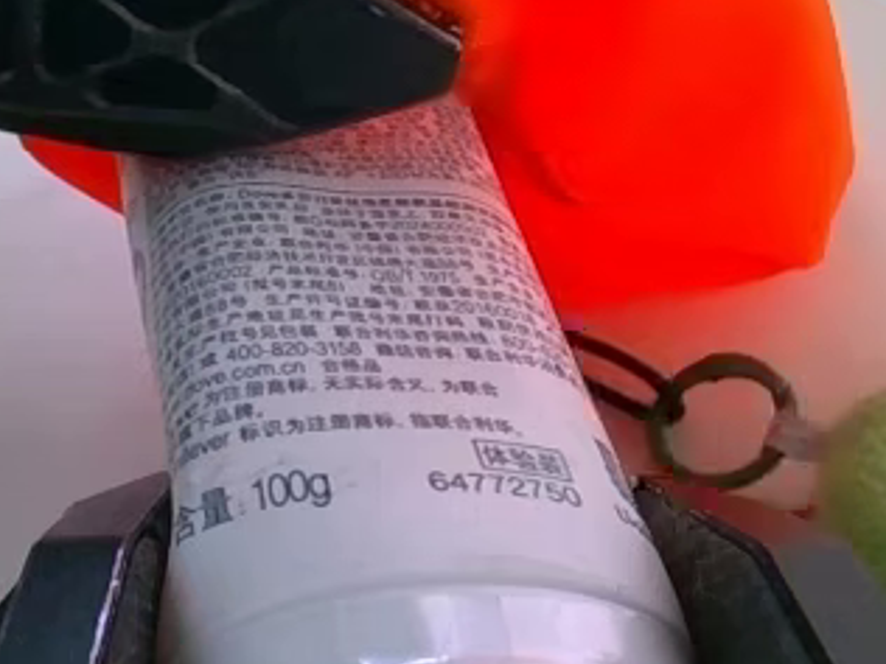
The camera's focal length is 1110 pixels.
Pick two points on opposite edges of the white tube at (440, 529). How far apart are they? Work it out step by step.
Physical span ≈ 3.6 cm
Opposite edges: (170, 579), (630, 494)
Span in the image = √((630 - 170)² + (579 - 494)²) = 468 px
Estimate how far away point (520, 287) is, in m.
0.104
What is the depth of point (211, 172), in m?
0.111
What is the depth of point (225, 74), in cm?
9.6
